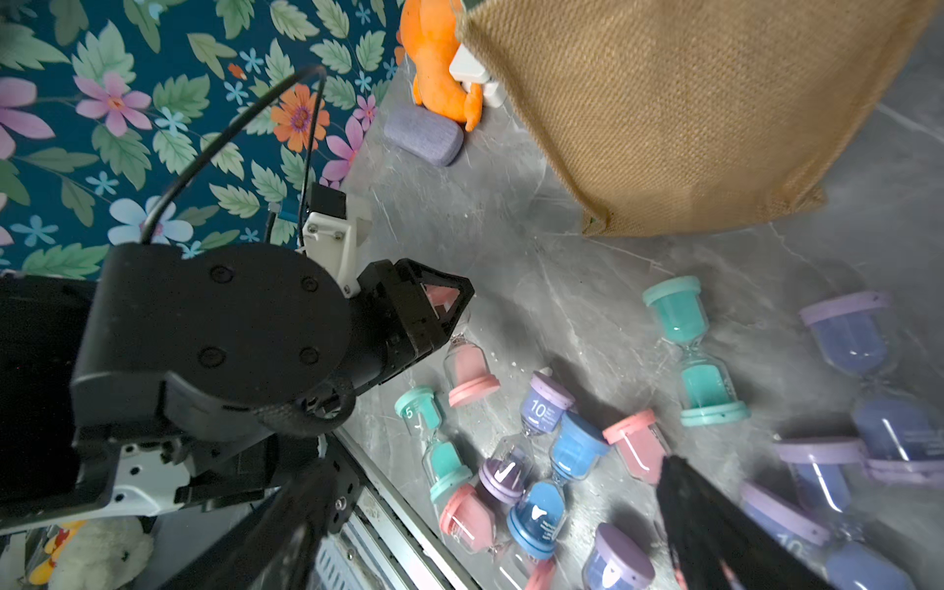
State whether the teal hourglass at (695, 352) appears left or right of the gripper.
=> right
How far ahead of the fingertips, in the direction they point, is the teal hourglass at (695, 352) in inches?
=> 5.8
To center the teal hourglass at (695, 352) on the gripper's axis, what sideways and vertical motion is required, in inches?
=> right by 6.4; down by 2.7
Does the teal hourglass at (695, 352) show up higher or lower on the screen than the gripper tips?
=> higher
